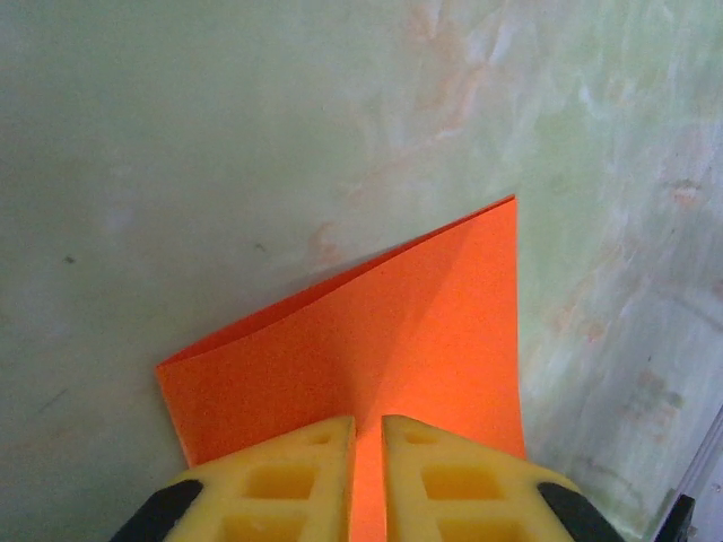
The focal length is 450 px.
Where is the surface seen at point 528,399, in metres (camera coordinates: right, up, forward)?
(0.057, -0.044, 0.152)

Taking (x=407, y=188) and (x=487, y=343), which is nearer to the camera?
(x=407, y=188)

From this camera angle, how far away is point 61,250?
54mm

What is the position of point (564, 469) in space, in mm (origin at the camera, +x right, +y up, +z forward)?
(87, -85, 189)

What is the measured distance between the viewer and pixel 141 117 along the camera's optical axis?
0.057 meters

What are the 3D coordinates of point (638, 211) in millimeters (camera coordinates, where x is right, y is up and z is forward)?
(119, 25, 189)

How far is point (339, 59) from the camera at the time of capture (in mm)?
75

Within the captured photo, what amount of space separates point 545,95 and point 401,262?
6.8cm

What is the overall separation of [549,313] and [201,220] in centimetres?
12.3

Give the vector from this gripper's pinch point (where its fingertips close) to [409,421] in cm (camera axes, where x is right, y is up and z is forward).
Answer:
(0.8, 0.1, -1.0)

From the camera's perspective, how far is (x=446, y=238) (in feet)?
0.341

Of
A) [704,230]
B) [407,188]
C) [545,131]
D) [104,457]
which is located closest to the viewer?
[104,457]

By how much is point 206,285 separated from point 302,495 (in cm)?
3.6

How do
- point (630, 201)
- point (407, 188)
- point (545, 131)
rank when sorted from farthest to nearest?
1. point (630, 201)
2. point (545, 131)
3. point (407, 188)

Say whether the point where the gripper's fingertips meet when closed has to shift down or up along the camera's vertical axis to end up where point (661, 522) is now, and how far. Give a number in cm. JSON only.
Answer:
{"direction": "down", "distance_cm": 18.8}

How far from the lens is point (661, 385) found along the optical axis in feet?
0.919

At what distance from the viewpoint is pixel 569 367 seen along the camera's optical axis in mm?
171

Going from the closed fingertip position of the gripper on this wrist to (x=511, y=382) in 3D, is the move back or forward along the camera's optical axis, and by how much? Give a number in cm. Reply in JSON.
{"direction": "forward", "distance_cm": 4.4}

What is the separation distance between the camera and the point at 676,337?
0.918 feet

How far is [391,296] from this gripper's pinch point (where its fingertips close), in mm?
25

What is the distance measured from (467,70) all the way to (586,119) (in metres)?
0.065

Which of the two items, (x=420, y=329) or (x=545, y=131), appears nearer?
(x=420, y=329)

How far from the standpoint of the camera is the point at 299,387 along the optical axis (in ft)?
0.273

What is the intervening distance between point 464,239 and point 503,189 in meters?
0.020

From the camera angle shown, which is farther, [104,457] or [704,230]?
[704,230]

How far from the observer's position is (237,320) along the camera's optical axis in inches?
2.84

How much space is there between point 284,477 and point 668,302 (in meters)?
0.260
